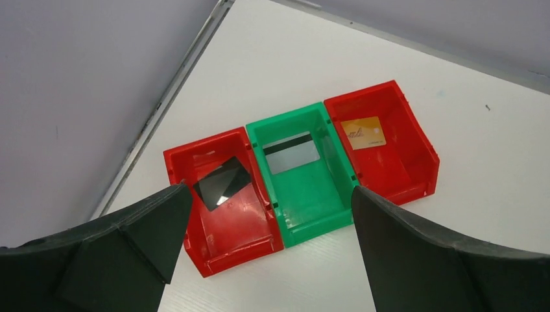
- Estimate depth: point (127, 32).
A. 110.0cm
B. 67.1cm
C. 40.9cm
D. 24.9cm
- C.
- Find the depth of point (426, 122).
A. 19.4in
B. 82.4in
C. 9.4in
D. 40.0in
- A.
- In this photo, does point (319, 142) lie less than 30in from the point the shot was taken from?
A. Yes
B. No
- A.
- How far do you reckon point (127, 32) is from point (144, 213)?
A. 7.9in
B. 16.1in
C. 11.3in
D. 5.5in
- B.
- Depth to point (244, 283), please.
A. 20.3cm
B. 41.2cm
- B.
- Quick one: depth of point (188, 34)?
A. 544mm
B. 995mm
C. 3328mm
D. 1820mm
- A.
